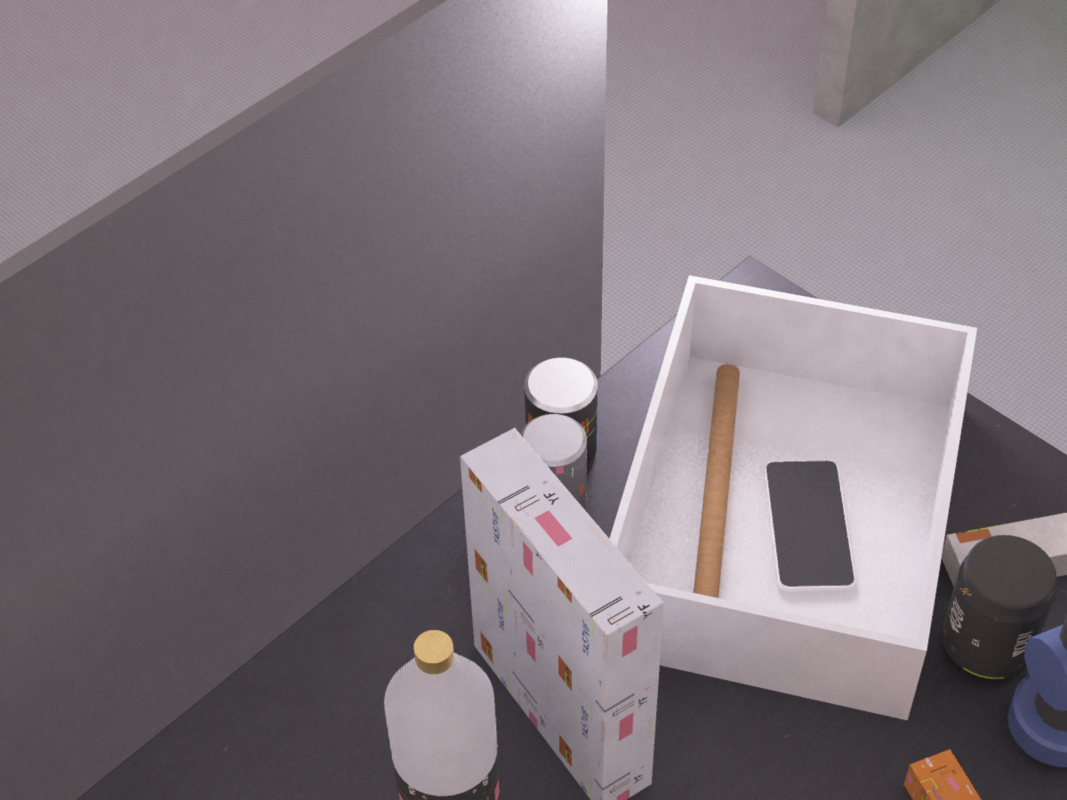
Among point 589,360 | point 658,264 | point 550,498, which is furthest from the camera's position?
point 658,264

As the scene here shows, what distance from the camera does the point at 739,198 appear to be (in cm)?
322.8

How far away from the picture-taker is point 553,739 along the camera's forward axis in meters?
1.66

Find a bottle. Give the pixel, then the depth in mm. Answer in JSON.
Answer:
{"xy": [442, 725], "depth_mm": 1408}

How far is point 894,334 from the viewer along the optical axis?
1873 mm

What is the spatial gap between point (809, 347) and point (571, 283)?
1.544 ft

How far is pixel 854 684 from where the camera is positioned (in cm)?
166.7

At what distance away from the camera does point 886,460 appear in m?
1.89

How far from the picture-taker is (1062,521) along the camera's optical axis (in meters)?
1.79

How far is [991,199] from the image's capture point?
10.550 ft

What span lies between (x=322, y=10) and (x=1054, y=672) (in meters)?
2.43

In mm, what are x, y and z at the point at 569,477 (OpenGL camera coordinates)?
(35, -76, -1760)

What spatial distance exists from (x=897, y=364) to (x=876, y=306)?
1.17m

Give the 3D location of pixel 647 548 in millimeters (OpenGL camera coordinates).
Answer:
(115, -150, -1817)

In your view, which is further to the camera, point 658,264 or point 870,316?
point 658,264

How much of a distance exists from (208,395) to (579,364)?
15.22 inches

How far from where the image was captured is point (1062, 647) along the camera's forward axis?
1.56m
